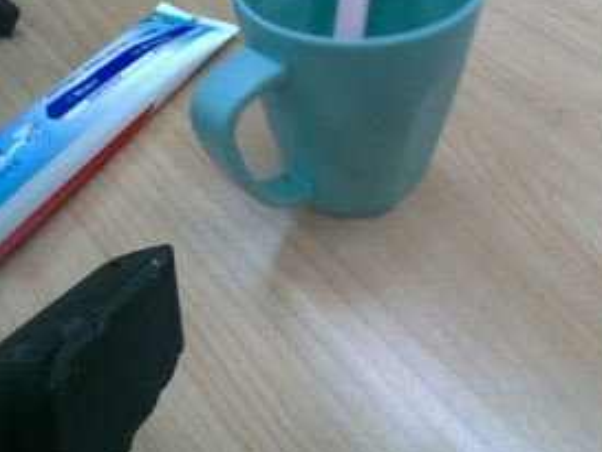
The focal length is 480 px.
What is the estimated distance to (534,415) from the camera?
168mm

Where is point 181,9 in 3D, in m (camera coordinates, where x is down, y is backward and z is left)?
(-0.141, -0.325, 0.076)

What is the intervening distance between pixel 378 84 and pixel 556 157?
136mm

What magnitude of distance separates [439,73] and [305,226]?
9.6cm

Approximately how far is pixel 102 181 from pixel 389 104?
15.8cm

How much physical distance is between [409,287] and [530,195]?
3.11 inches

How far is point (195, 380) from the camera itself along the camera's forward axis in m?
0.19

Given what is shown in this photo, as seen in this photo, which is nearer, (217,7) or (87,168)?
(87,168)

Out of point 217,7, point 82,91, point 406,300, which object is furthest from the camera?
point 217,7

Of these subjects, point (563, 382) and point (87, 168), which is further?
point (87, 168)

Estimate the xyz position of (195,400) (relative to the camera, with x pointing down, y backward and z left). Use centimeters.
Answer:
(6.6, -18.6, 3.9)

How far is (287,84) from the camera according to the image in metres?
0.16

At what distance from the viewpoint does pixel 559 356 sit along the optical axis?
0.18 metres

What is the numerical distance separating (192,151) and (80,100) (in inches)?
2.16

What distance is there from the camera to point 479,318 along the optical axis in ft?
0.63

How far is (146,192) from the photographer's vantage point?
24.4 centimetres

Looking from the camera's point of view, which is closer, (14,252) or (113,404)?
(113,404)

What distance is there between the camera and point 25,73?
30.3 cm

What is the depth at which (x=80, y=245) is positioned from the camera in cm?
23.1

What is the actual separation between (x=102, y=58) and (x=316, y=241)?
0.494 ft

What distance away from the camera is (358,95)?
0.15m

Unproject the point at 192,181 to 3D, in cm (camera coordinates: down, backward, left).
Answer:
(-2.2, -24.5, 5.2)

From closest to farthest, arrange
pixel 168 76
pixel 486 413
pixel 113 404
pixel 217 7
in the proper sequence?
pixel 113 404 → pixel 486 413 → pixel 168 76 → pixel 217 7
